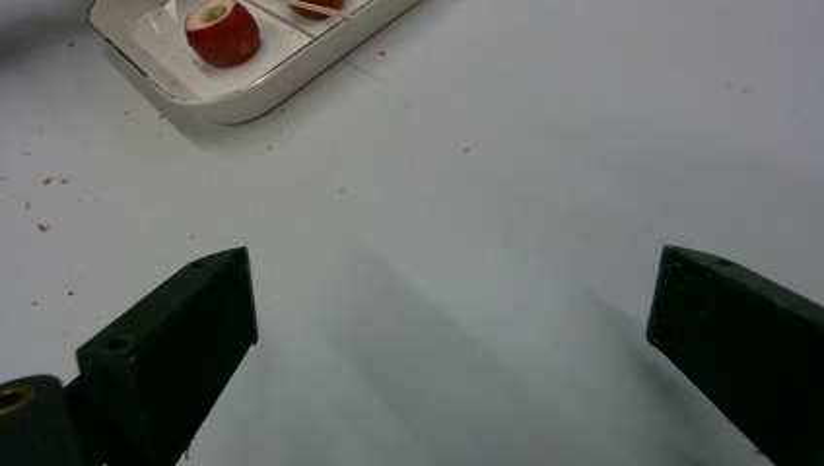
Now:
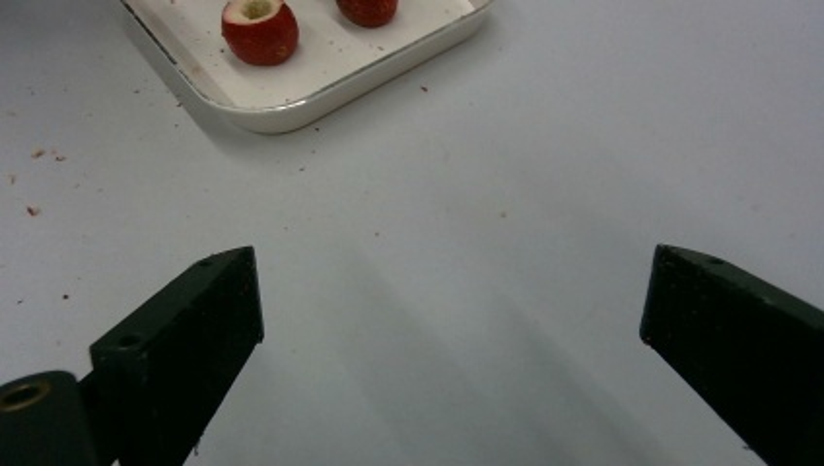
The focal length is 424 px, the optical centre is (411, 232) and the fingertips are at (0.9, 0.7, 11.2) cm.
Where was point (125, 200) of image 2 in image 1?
[118, 204]
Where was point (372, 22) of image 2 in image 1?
[326, 12]
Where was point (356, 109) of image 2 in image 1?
[319, 85]
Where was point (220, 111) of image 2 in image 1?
[190, 109]
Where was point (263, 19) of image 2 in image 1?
[218, 19]
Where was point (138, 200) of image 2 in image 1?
[129, 202]
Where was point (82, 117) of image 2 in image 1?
[82, 144]
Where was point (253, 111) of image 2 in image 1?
[215, 99]
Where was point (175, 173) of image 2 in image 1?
[160, 173]
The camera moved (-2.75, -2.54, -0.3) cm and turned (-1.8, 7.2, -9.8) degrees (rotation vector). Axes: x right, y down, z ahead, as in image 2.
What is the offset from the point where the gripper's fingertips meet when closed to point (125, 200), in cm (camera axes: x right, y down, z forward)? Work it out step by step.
In image 1: (118, 204)
Lens distortion: small
Without the rotation = (118, 204) rotated by (1.8, -7.2, 9.8) degrees = (42, 127)
Disparity in x = 42 − 125 = -83 px
Pixels from centre = 42 − 411 = -369 px
Depth = (focal length × move right − pixels from centre × move ahead) / disparity = (424 × (-2.75) − (-369) × (-0.3)) / (-83) = (-1166 − 110.7) / (-83) = -1276.7 / (-83) = 15.4 cm
Right of the camera = (x − centre x) × depth / focal length = (125 − 411) × 15.4 / 424 = -10.4 cm
Down from the camera = (y − centre y) × depth / focal length = (200 − 232) × 15.4 / 424 = -1.2 cm
From the fingertips = (right, down, depth) − fingertips = (-10.4, -1.2, 15.4) − (0.9, 0.7, 11.2) = (-11.3, -1.9, 4.2) cm
Between the fingers? no
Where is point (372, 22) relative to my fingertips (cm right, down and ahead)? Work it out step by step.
In image 1: (326, 12)
Lens distortion: small
Without the rotation = (326, 12) rotated by (1.8, -7.2, 9.8) degrees = (309, -28)
Disparity in x = 309 − 372 = -63 px
Pixels from centre = 309 − 411 = -102 px
Depth = (focal length × move right − pixels from centre × move ahead) / disparity = (424 × (-2.75) − (-102) × (-0.3)) / (-63) = (-1166 − 30.6) / (-63) = -1196.6 / (-63) = 19.0 cm
Right of the camera = (x − centre x) × depth / focal length = (372 − 411) × 19.0 / 424 = -1.7 cm
Down from the camera = (y − centre y) × depth / focal length = (22 − 232) × 19.0 / 424 = -9.4 cm
From the fingertips = (right, down, depth) − fingertips = (-1.7, -9.4, 19.0) − (0.9, 0.7, 11.2) = (-2.6, -10.1, 7.8) cm
Between the fingers? no
